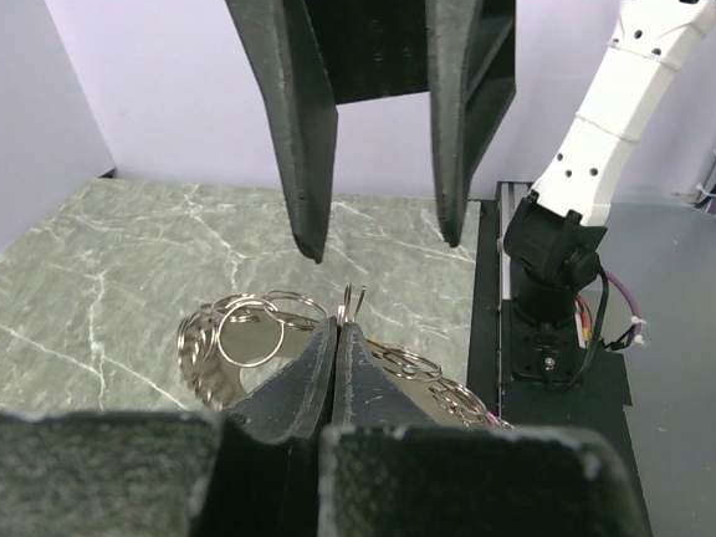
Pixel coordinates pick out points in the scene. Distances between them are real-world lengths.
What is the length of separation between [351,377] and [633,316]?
54.6 centimetres

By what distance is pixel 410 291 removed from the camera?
61.1 centimetres

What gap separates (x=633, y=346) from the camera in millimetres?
516

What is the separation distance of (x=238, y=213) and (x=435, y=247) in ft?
1.05

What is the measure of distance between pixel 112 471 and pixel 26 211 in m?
0.91

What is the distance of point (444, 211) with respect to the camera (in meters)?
0.12

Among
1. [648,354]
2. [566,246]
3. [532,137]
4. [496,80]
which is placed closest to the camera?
[496,80]

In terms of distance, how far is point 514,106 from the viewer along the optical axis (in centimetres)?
70.4

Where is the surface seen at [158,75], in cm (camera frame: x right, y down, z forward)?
(-32.5, -31.5, 79.3)

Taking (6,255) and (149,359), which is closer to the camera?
(149,359)

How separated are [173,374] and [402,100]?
1.636 ft

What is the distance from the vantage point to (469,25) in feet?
0.38

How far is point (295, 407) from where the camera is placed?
0.08m

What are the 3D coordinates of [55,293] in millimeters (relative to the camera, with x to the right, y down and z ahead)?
(-409, 35, 654)

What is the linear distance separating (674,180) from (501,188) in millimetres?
252

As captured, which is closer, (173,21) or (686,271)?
(686,271)

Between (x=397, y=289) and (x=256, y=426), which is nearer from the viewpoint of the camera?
(x=256, y=426)

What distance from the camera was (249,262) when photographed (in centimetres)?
67.7

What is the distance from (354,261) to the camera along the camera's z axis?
2.178 feet

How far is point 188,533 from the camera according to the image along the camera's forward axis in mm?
32

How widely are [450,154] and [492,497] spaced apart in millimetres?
100

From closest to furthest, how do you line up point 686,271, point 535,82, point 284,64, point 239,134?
point 284,64 < point 686,271 < point 535,82 < point 239,134

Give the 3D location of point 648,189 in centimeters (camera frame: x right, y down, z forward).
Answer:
(44.2, -12.0, 73.3)
